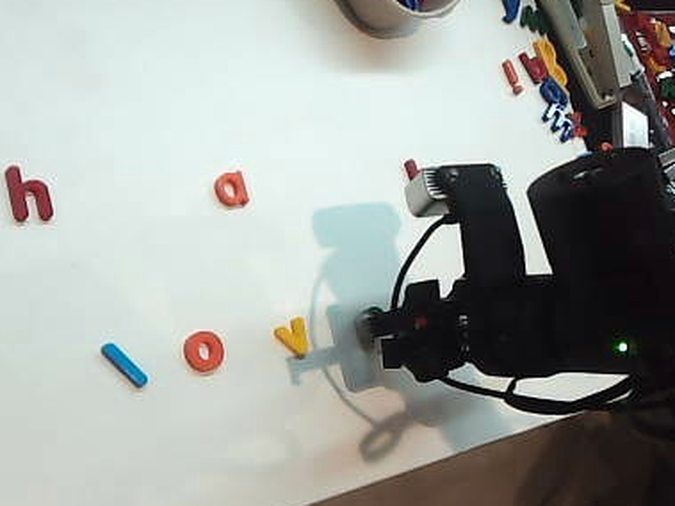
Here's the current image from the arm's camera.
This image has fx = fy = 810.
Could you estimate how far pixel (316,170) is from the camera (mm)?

About 588 mm.

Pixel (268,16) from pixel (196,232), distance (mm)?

About 190 mm.

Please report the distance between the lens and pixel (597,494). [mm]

About 1712 mm.

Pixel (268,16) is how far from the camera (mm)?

About 610 mm.

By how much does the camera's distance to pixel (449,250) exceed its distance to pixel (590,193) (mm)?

About 260 mm.

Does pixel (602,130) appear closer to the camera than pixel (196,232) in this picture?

No.

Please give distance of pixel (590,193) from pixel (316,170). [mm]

About 249 mm.

